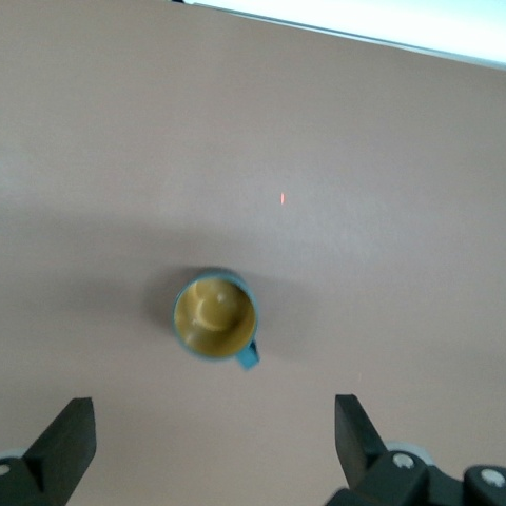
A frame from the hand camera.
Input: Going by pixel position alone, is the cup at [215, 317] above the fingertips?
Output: yes
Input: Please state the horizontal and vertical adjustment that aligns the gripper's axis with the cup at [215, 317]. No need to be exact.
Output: 0.02 metres to the left, then 0.05 metres down
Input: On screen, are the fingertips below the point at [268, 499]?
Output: no
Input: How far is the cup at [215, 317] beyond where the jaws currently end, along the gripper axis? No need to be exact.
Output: 0.30 metres
